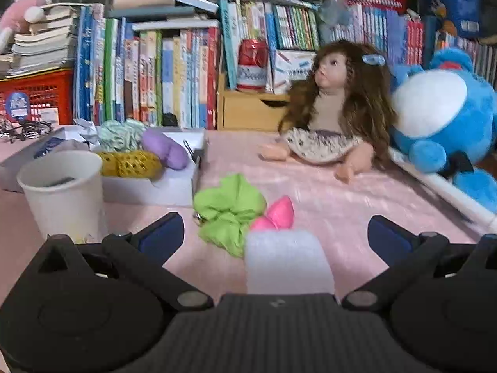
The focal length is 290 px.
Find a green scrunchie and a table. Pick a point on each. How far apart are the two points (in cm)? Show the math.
Green scrunchie: pixel (227, 209), depth ≈ 25.3 cm
Table: pixel (321, 193), depth ≈ 37.9 cm
Difference in the image plane ≈ 10.2 cm
Depth difference = 37.9 − 25.3 = 12.6 cm
Straight-line distance = √(difference in the image plane² + depth difference²) = √(10.2² + 12.6²) = 16.2 cm
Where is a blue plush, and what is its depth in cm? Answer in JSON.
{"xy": [454, 123], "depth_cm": 33.6}
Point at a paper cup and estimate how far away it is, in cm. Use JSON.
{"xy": [63, 193], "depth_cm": 15.4}
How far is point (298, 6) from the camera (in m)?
0.64
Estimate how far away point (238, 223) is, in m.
0.25
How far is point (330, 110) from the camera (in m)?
0.49
